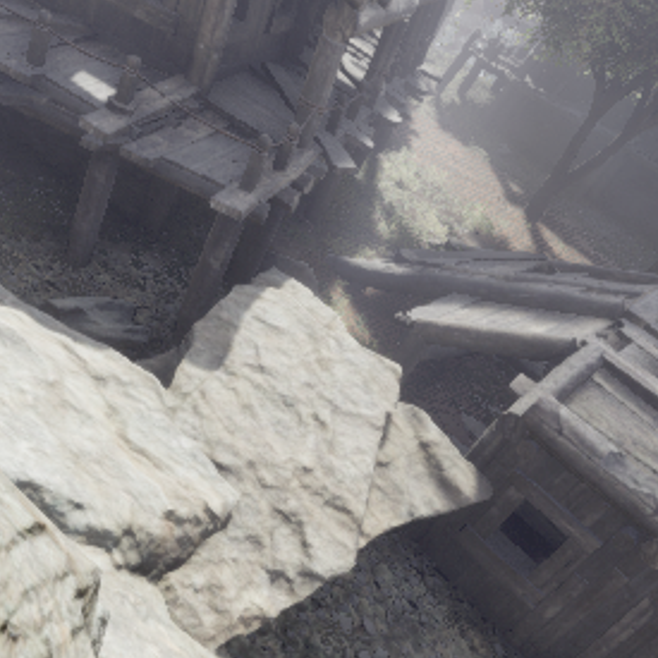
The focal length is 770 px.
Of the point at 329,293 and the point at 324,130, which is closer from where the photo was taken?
the point at 324,130

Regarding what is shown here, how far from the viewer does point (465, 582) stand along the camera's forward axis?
11.2 meters

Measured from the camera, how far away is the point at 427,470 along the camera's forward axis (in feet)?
33.1

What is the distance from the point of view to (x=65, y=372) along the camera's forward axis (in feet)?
25.1

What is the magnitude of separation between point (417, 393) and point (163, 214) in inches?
228

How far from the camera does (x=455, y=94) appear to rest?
35121 mm

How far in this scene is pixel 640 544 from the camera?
32.3 ft

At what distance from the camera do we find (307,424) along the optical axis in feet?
29.7

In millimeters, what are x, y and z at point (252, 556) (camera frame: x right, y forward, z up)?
(-784, 7432, -2261)

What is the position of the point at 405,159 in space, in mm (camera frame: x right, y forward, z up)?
(2033, 23489, 4897)

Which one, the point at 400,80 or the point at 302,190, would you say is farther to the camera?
the point at 400,80

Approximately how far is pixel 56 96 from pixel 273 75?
5170 mm

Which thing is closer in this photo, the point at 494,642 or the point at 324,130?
the point at 494,642

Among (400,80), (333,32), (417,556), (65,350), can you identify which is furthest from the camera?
(400,80)

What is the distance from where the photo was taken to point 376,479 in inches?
373

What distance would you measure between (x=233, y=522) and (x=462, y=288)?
8938mm

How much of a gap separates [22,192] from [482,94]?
29.2 meters

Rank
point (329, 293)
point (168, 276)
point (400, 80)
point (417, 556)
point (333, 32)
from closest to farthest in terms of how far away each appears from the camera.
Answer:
point (417, 556)
point (333, 32)
point (168, 276)
point (329, 293)
point (400, 80)

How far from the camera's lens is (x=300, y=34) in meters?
16.8

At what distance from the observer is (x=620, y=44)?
21.7 meters

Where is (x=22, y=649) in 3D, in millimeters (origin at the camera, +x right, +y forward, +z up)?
(-1004, 2318, -1053)

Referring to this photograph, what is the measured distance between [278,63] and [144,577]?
12.7m

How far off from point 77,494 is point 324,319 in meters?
5.92
